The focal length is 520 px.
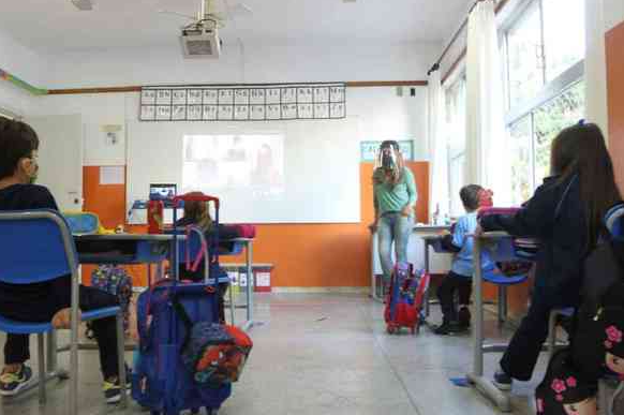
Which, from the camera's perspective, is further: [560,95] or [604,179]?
[560,95]

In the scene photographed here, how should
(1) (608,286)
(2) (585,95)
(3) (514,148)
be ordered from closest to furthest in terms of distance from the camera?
(1) (608,286), (2) (585,95), (3) (514,148)

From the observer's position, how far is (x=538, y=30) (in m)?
4.25

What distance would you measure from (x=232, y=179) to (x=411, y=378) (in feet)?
15.6

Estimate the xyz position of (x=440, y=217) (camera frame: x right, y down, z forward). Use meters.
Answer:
(1.49, 0.11, 6.23)

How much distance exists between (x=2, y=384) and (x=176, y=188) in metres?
4.87

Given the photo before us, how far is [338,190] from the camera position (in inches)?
265

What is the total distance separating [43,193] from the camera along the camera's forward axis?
172 centimetres

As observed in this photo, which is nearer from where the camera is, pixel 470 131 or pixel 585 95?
pixel 585 95

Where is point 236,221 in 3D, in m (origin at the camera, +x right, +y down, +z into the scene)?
(-0.97, 0.18, 6.67)

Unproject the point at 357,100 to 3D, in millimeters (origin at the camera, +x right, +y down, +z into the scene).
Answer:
(582, -1389, 6832)

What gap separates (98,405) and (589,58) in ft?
9.01

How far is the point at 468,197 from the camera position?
3.84 meters

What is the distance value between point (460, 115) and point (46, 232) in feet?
18.0

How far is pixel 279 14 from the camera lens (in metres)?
5.94

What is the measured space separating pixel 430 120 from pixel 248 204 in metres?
2.51

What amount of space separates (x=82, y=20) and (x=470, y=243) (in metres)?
5.04

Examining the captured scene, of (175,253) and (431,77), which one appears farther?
(431,77)

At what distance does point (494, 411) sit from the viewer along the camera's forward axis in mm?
1894

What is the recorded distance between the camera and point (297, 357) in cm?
277

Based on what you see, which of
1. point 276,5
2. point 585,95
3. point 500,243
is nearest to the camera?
point 500,243

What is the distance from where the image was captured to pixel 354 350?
118 inches

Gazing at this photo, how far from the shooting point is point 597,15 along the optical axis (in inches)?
104
